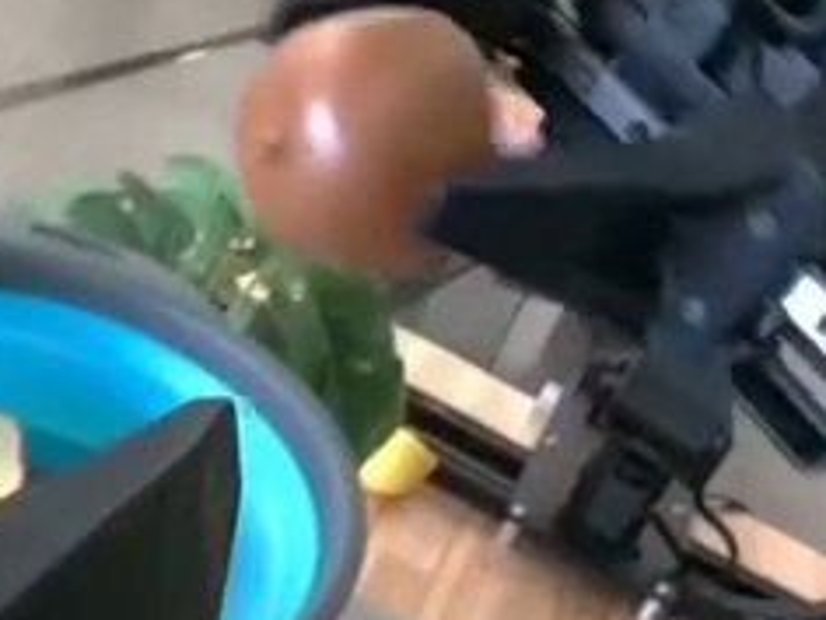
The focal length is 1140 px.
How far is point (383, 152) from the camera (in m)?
0.197
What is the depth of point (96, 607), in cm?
7.6
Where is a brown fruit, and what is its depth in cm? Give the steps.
Pixel: (365, 110)
Opposite edges: (236, 140), (491, 140)
Size in the image = 491 − 236 = 255 px
Actual size ≈ 4.6 cm
Distance from the camera = focal length × actual size ÷ size in the image = 1140 × 4.6 ÷ 255 = 20.6 cm
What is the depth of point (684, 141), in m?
0.227
